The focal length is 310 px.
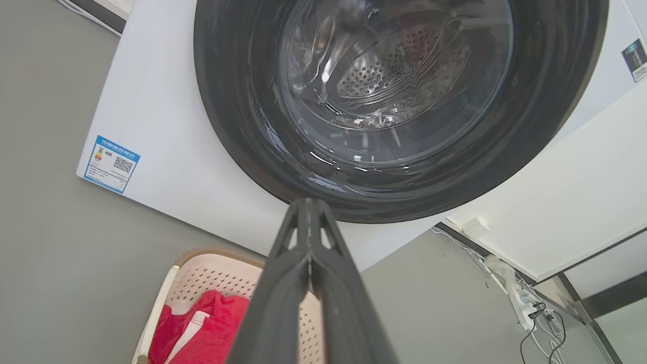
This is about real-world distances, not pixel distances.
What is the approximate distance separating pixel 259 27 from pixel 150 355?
0.451 meters

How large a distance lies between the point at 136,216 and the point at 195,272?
6.82 inches

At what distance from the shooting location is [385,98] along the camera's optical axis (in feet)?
1.517

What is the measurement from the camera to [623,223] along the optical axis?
4.648ft

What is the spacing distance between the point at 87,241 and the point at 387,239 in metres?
0.515

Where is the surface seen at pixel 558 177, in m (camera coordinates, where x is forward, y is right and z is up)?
(1.220, 0.922, 0.021)

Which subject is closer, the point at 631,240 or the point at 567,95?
the point at 567,95

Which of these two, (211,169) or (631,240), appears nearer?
(211,169)

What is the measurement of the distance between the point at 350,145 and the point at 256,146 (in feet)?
0.484

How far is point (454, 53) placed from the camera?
1.332 feet

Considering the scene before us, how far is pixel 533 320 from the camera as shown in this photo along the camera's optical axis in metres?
1.324

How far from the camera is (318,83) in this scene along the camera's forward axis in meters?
0.436

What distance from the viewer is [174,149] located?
46.9cm

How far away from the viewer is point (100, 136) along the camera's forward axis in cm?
44.8

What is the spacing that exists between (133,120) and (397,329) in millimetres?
738

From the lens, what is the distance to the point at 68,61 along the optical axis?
2.119 feet

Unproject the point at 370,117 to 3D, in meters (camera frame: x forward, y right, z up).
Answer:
(0.481, 0.073, 0.101)

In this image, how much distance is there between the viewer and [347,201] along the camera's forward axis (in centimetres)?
50.0

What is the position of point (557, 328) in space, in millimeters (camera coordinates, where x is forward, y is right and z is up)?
(1458, 1076, -677)

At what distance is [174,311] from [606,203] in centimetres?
167.2

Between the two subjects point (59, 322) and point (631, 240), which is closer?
point (59, 322)
